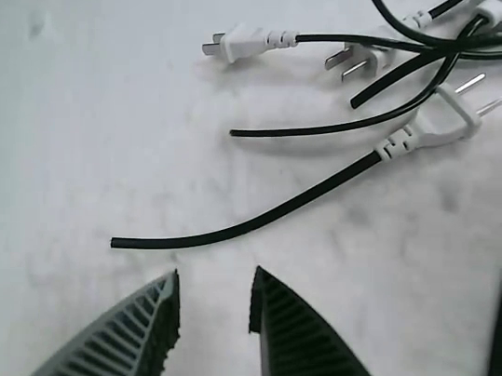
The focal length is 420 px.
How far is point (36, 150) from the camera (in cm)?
26.4
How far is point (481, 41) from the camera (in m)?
0.180
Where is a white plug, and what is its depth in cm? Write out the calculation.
Location: (444, 119)
Opposite edges: (422, 105), (456, 141)
Span in the image = sqrt((456 - 422)^2 + (141 - 105)^2) = 50 px
Real span ≈ 2.0 cm
Depth = focal length * real span / span in the image = 420 * 2.0 / 50 = 16.8 cm
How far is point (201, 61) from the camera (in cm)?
24.6
